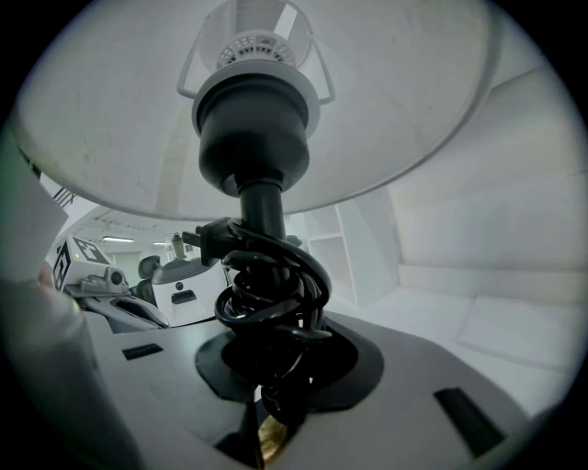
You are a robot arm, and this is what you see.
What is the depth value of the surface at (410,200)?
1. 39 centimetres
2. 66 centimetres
1. 39 centimetres
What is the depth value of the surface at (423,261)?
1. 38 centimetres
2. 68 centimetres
1. 38 centimetres
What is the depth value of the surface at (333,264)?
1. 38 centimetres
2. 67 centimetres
2. 67 centimetres
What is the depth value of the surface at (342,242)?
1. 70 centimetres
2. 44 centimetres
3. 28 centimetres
1. 70 centimetres
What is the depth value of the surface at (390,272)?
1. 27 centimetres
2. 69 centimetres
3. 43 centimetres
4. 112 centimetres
3. 43 centimetres
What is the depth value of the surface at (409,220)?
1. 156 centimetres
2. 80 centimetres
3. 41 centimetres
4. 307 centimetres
3. 41 centimetres
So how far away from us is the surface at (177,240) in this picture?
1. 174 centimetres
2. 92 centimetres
2. 92 centimetres
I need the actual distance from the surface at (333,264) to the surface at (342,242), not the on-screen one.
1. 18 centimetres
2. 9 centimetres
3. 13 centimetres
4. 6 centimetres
3. 13 centimetres
